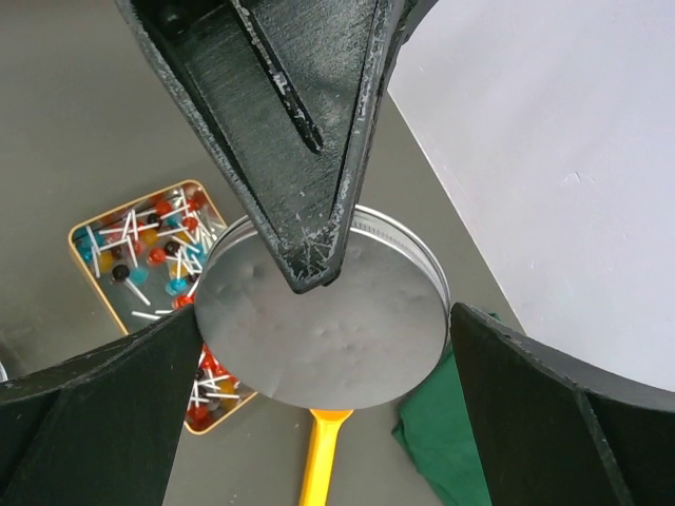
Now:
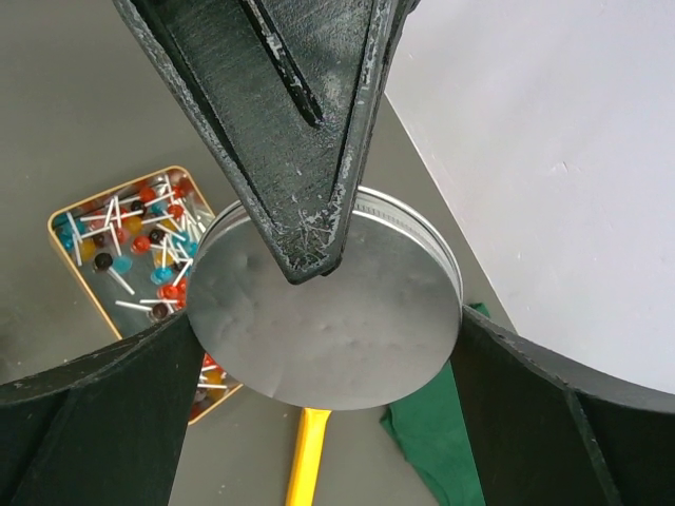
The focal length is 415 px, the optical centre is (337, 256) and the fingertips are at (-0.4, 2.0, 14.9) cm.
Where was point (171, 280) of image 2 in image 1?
[185, 291]
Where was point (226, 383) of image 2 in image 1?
[239, 392]
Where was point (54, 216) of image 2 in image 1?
[74, 230]
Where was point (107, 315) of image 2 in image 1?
[123, 325]
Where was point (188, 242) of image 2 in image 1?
[202, 254]
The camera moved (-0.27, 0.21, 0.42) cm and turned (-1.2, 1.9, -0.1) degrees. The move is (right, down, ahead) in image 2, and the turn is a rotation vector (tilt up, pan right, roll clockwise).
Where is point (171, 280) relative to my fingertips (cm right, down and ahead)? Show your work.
In image 1: (185, 291)
Lens distortion: small
Without the rotation = (185, 291) rotated by (1.2, -1.9, 0.1) degrees = (169, 282)
Shift in x = 169 - 171 = -2 px, too small to triangulate
Depth ~ 37.1 cm
Right of the camera ~ -15.0 cm
Down from the camera ~ 2.2 cm
From the fingertips = (right, down, depth) - fingertips = (-15.0, 2.2, 37.1) - (-0.4, 2.0, 14.9) = (-14.6, 0.2, 22.2) cm
If I closed now, would that point be between the fingertips? no
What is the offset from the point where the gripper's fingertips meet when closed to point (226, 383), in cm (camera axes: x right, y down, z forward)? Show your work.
In image 1: (239, 392)
Lens distortion: small
Without the rotation = (239, 392) rotated by (1.2, -1.9, 0.1) degrees = (225, 383)
Shift in x = 225 - 226 = -1 px, too small to triangulate
Depth ~ 37.8 cm
Right of the camera = (x - centre x) * depth / focal length = (226 - 337) * 37.8 / 415 = -10.1 cm
Down from the camera = (y - centre y) * depth / focal length = (383 - 256) * 37.8 / 415 = 11.6 cm
From the fingertips = (right, down, depth) - fingertips = (-10.1, 11.6, 37.8) - (-0.4, 2.0, 14.9) = (-9.7, 9.6, 22.9) cm
If I closed now, would that point be between the fingertips? no
